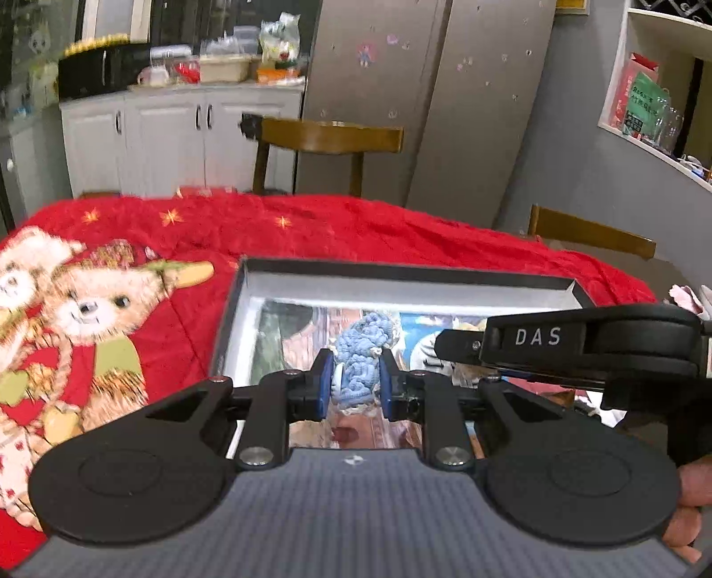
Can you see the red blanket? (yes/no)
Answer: yes
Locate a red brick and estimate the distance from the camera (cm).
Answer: I can't spot any red brick.
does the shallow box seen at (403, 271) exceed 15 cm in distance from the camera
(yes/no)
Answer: yes
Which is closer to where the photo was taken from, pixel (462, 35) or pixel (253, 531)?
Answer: Looks like pixel (253, 531).
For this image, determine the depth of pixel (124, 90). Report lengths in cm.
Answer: 117 cm, roughly.
